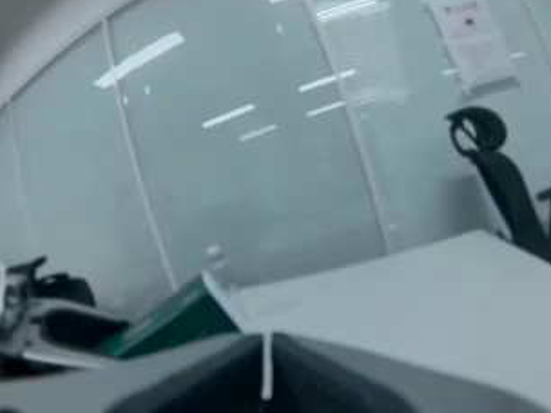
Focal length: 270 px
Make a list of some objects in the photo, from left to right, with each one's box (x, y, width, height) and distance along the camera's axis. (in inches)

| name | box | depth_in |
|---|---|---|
| green box | [96, 275, 145, 84] | 8.9 |
| clear plastic bottle | [207, 245, 29, 48] | 27.5 |

